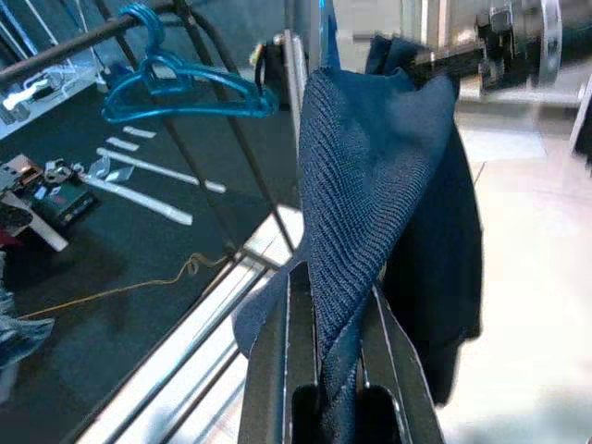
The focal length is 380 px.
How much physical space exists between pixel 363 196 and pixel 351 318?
32 millimetres

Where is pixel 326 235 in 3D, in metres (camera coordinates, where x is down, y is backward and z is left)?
(0.003, -0.080, -0.006)

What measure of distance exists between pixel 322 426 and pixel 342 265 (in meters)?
0.03

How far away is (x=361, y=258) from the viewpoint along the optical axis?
3.06 inches

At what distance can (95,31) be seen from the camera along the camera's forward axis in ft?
1.53

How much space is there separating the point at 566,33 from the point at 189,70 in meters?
0.45

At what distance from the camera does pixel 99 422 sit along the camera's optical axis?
38.58 inches

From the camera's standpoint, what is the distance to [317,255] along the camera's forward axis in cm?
7.8

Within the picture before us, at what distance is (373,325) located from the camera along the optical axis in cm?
7.3

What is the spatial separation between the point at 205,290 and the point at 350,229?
1.18 m

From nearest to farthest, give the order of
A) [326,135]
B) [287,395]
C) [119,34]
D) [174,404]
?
[287,395], [326,135], [119,34], [174,404]

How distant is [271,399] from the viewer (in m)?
0.06

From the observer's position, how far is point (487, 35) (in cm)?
29.4

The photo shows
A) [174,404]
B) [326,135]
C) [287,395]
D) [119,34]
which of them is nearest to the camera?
[287,395]

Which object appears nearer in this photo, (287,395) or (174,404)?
(287,395)

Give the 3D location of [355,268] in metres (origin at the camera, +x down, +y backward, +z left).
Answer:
(0.010, -0.076, -0.012)

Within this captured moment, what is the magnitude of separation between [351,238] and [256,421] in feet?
0.13

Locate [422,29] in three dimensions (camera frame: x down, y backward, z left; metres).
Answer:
(-0.673, -1.309, -0.434)

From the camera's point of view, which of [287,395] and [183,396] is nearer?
[287,395]

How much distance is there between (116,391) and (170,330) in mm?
207

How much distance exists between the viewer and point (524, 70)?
29.1 cm

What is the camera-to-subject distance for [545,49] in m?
0.28

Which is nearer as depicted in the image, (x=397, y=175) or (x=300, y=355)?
(x=300, y=355)
